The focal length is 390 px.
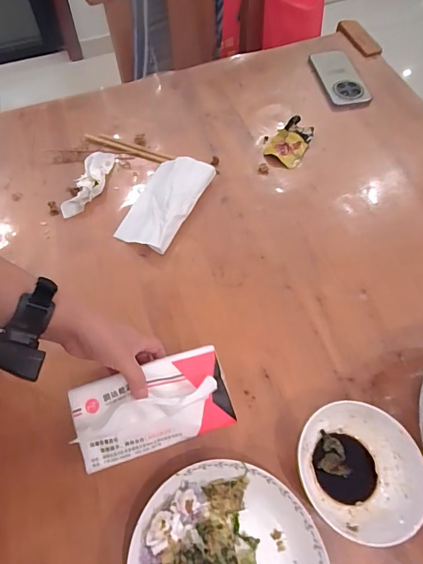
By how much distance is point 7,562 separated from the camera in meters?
0.436

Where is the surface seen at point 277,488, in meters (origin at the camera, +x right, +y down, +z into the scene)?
(0.066, 0.217, 0.451)

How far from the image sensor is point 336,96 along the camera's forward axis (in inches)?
29.38

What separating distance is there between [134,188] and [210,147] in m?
0.164

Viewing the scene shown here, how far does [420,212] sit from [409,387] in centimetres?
29.2

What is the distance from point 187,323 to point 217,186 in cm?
25.0

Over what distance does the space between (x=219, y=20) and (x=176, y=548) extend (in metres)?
1.093

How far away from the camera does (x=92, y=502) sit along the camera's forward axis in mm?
469

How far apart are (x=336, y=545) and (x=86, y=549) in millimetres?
277

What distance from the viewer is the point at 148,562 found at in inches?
17.01

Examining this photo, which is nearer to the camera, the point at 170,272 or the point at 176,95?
the point at 170,272

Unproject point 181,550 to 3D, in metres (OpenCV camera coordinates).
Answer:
(-0.036, 0.280, 0.441)

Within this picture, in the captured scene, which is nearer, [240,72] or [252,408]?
[252,408]

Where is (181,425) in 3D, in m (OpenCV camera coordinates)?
(-0.036, 0.151, 0.435)

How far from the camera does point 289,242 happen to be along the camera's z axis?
0.618 m

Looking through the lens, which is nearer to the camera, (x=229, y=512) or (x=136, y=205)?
(x=229, y=512)

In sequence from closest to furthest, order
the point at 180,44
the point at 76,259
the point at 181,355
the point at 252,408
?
the point at 181,355
the point at 252,408
the point at 76,259
the point at 180,44

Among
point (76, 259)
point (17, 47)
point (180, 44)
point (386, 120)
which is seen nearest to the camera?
point (76, 259)

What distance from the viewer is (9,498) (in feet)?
1.517

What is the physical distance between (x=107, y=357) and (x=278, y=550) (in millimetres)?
273

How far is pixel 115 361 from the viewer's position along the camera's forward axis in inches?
16.60

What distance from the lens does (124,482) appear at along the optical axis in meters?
0.479

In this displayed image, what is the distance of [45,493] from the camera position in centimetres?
46.9
